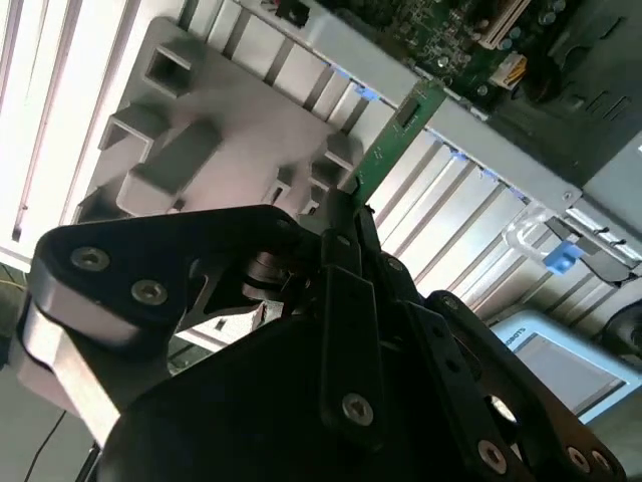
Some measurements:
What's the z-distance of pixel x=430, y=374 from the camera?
The depth is 8.2 cm.

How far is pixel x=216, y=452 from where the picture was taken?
Roughly 5.6 cm from the viewpoint.

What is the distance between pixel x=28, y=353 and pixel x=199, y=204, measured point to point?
They're about 32.2 cm apart.

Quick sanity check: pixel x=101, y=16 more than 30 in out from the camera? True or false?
False.

